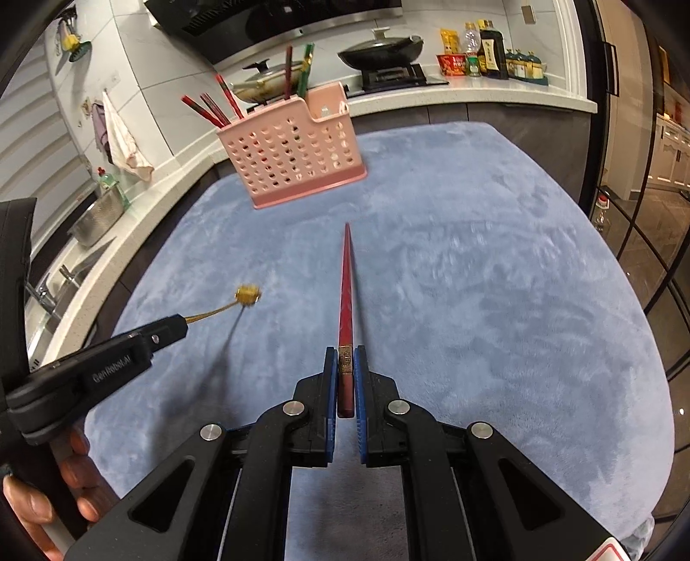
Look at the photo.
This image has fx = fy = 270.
Operator: Compute the depth of the stove at (x=394, y=77) in camera coordinates. [inches] A rough figure will do.
Robot: Approx. 29 inches
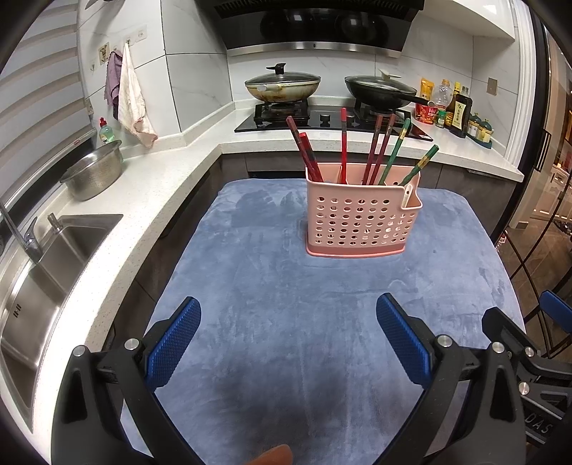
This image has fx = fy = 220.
Operator: Compute the depth of the pink perforated holder at (x=361, y=218) in camera coordinates. [inches] A rough figure will do.
Robot: Approx. 12 inches
